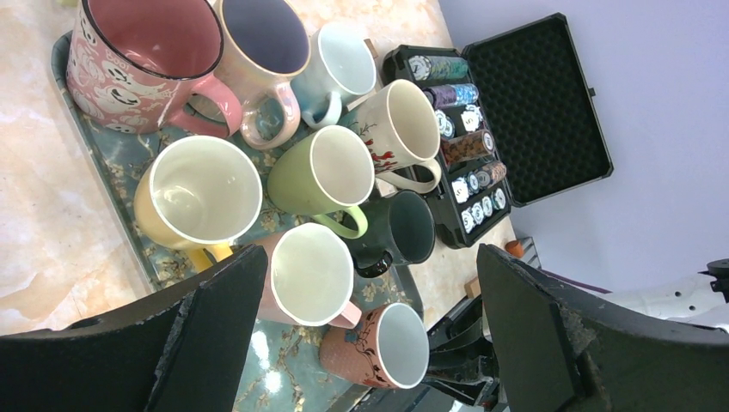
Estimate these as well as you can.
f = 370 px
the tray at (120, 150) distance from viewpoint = 12.8 in.
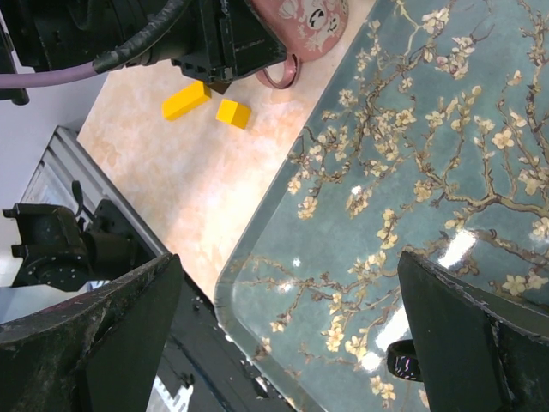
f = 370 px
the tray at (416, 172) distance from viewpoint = 12.5 in.
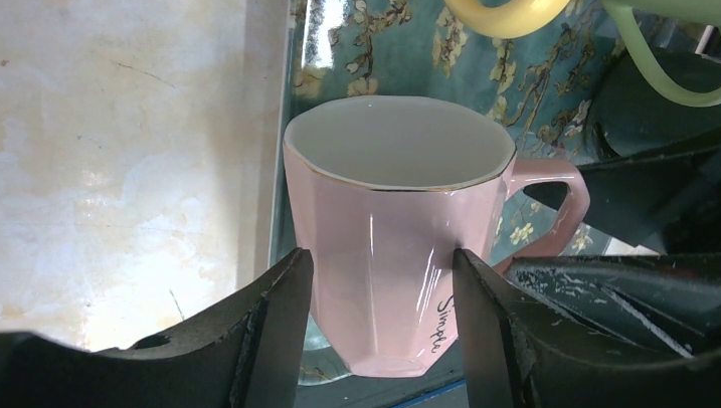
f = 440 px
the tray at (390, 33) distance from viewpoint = 7.4 in.
